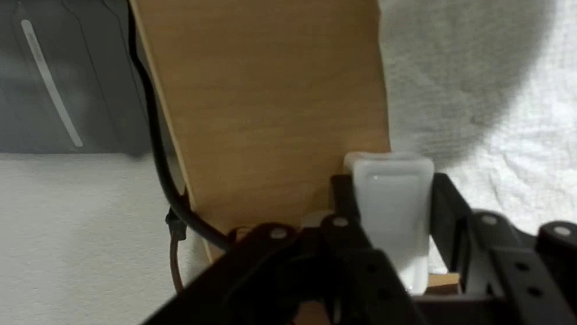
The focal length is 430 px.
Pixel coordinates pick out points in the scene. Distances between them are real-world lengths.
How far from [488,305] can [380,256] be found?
2.6cm

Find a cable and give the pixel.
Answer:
(150,107)

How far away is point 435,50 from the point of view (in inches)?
5.53

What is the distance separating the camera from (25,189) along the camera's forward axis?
2.944 ft

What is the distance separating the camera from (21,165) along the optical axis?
93.8cm

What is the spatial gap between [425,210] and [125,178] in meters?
0.836

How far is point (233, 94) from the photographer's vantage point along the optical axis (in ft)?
0.501

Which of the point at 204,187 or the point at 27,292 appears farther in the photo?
the point at 27,292

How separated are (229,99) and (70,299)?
72.8 centimetres

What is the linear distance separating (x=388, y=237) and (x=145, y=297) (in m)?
0.667

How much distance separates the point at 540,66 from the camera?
143 millimetres

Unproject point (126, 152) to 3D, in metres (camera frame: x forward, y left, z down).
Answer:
(0.865, 0.319, -0.020)

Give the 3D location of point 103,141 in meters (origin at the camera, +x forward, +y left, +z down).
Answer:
(0.842, 0.355, -0.040)

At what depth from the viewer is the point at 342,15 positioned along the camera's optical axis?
13.6 centimetres

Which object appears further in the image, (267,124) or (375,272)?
(267,124)

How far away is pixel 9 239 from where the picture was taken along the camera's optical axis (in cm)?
82.4

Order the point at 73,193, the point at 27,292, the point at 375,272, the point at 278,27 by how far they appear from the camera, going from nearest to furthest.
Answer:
the point at 375,272 → the point at 278,27 → the point at 27,292 → the point at 73,193

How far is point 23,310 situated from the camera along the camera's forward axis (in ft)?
2.419
